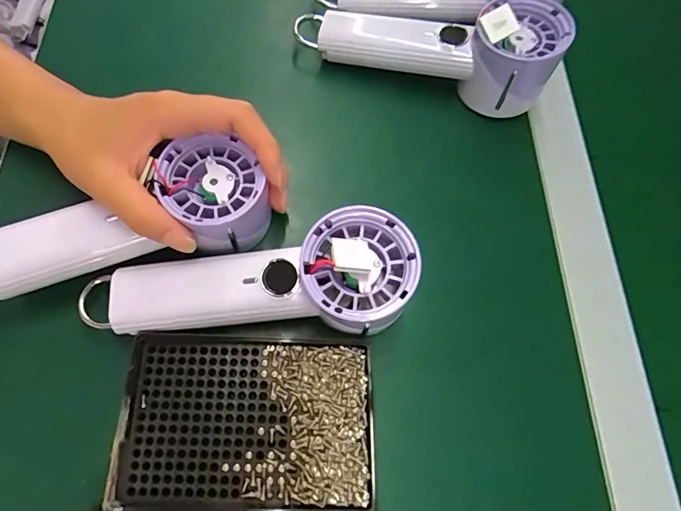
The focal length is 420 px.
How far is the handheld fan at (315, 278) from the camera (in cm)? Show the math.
Edge pixels: (83, 289), (417, 287)
True span ≈ 19.4 cm
Apparent span = √((417 - 83)² + (289 - 287)²) = 334 px
Distance from the camera = focal length × true span / apparent span = 420 × 19.4 / 334 = 24.4 cm
